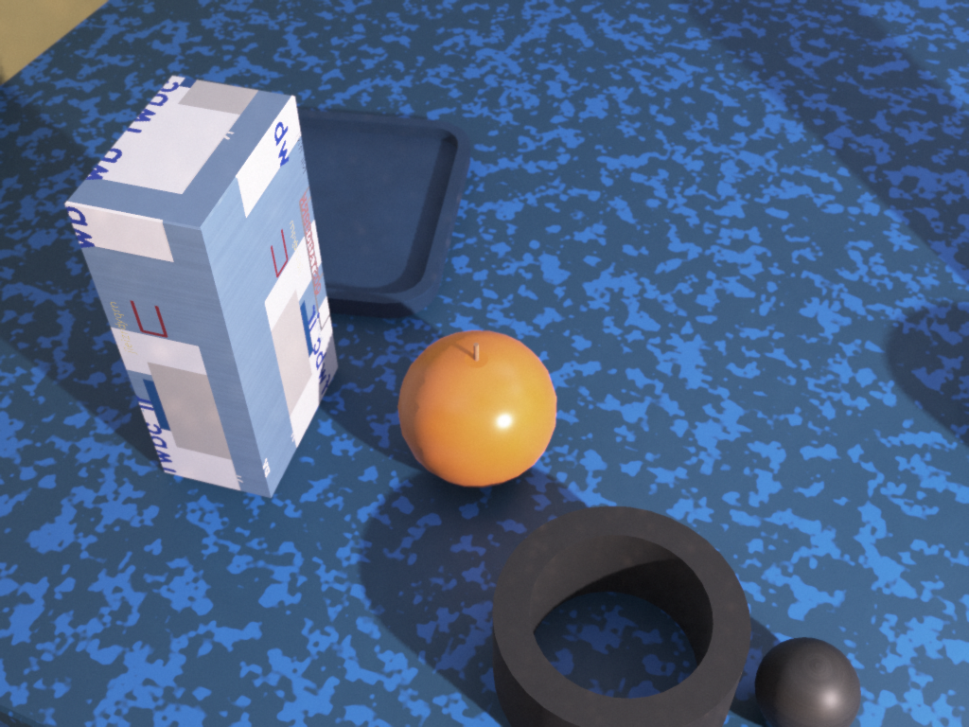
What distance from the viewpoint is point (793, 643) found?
463 millimetres

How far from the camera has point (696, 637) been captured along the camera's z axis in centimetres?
49.2

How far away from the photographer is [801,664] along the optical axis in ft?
1.480

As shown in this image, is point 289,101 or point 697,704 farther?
point 289,101

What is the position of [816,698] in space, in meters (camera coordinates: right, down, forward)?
(0.133, 0.134, 0.445)

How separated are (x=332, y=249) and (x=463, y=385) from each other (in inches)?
7.90

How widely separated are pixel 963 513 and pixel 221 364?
36.6cm

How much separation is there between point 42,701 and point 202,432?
0.137 meters

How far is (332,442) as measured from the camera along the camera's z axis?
0.583 meters

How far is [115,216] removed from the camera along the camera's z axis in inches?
17.16

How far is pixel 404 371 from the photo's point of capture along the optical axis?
24.28 inches

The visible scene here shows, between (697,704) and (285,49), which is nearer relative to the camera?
(697,704)

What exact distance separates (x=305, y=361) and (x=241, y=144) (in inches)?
5.42

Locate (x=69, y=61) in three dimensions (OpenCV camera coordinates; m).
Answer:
(-0.310, -0.226, 0.828)

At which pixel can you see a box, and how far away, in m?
(213, 278), 0.447 m

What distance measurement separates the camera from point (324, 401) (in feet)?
1.976

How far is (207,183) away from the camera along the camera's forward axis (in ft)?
1.462

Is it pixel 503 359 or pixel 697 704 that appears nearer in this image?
pixel 697 704
